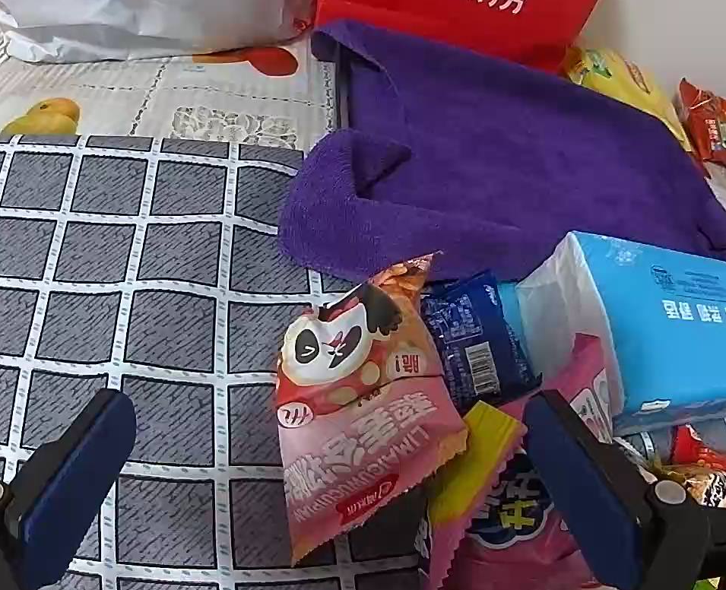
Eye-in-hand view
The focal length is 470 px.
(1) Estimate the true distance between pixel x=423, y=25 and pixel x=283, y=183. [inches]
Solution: 8.0 in.
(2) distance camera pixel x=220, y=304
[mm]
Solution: 195 mm.
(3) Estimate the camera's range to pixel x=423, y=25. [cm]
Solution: 32.8 cm.
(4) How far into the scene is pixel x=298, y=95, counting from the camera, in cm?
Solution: 30.2 cm.
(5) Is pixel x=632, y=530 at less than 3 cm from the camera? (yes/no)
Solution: No.
